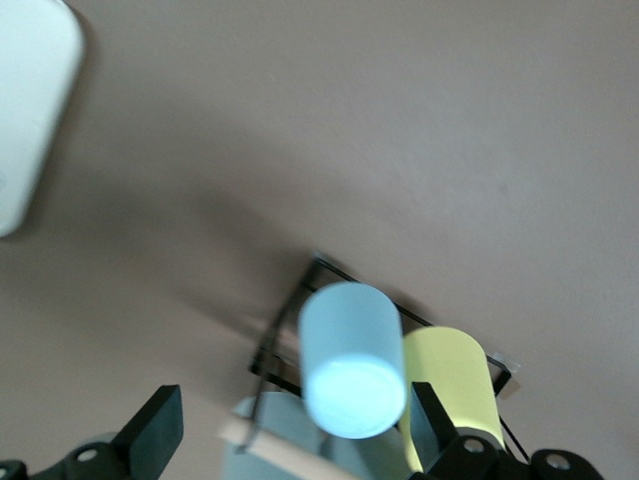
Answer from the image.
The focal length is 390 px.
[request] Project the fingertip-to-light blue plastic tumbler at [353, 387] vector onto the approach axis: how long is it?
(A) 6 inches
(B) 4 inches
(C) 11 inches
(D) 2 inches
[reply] (D) 2 inches
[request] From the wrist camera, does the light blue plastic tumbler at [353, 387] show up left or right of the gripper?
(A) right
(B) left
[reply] (A) right
